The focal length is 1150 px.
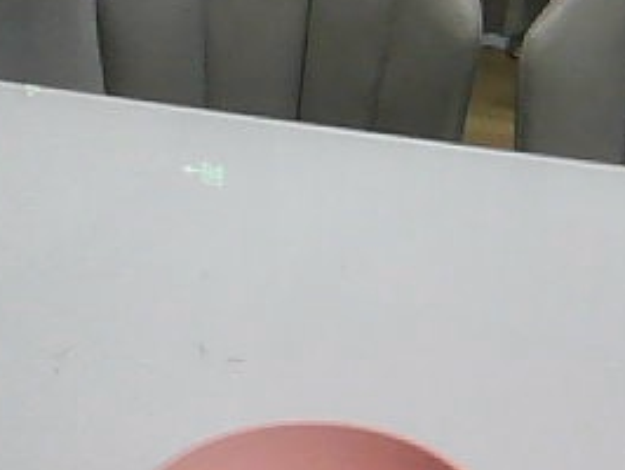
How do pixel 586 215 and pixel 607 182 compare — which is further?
pixel 607 182

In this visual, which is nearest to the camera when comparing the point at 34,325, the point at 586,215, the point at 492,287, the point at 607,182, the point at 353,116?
the point at 34,325

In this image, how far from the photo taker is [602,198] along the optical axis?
835 mm

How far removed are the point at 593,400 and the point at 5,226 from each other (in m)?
0.401

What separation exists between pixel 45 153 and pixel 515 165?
36.0 centimetres

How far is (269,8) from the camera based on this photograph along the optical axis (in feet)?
4.780

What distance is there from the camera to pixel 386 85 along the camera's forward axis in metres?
1.389

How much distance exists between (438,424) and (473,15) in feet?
2.663

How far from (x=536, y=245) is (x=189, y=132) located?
0.323 metres

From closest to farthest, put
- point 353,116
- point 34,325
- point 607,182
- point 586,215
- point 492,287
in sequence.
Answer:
point 34,325, point 492,287, point 586,215, point 607,182, point 353,116

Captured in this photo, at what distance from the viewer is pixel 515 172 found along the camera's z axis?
88.0cm

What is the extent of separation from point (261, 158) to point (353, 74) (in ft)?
1.819

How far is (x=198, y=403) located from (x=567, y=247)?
0.298 m

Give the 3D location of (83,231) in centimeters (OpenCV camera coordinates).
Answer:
(-14.9, -0.2, 76.6)

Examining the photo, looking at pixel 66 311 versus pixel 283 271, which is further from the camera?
pixel 283 271

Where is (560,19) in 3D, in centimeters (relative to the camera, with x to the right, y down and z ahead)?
(26.5, -22.9, 124.0)

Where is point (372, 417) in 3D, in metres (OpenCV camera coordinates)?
(0.030, 0.090, 0.569)

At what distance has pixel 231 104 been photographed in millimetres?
1485

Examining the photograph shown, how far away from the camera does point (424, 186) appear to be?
85.1 cm

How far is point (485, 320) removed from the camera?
66.4 cm

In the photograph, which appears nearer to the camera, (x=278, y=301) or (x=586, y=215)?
(x=278, y=301)

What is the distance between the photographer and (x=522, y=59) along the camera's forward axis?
1245mm

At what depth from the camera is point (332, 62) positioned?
1443 mm
